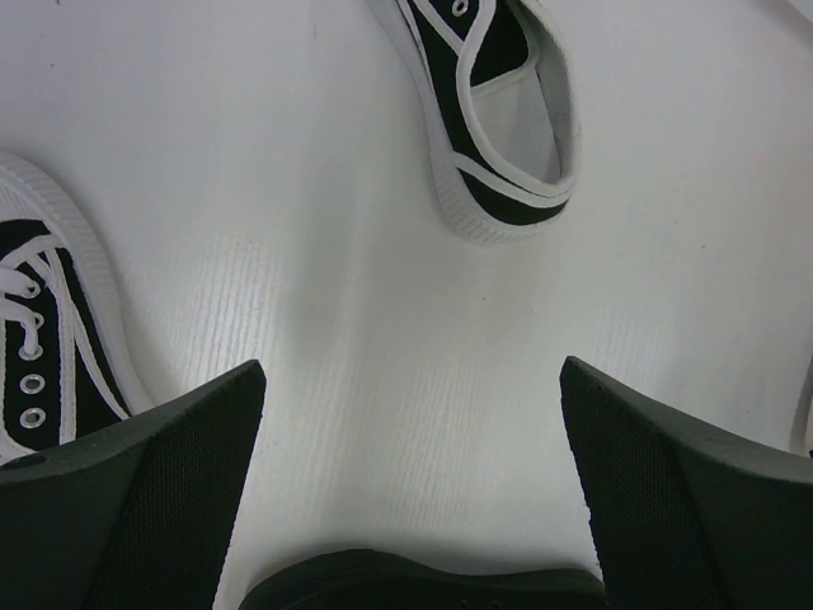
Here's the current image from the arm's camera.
Operator: If someone said the sneaker at pixel (524,155) is to the right of the black-trimmed shoe at pixel (348,578) in this photo, would they be right?
Robot: Yes.
Operator: To crop the sneaker at pixel (524,155) out of this picture while leaving the black-trimmed shoe at pixel (348,578) in, which edge, right or left, should the crop come from?
Robot: Right.
